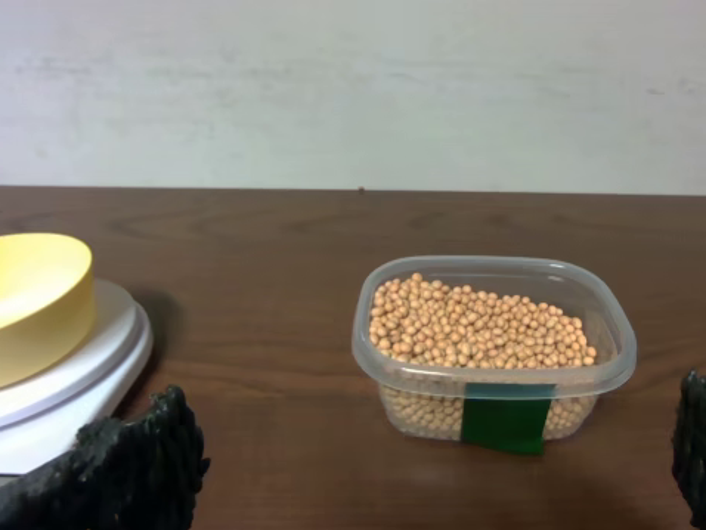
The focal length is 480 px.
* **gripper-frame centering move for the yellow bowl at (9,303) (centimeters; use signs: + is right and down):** (-28.5, 8.9)
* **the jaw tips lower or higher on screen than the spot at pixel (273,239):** lower
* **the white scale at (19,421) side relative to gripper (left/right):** left
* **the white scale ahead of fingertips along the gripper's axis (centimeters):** 13.2
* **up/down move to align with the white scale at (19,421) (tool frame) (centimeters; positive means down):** 12.1
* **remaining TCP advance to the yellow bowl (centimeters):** 21.0
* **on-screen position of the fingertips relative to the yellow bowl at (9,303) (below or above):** below
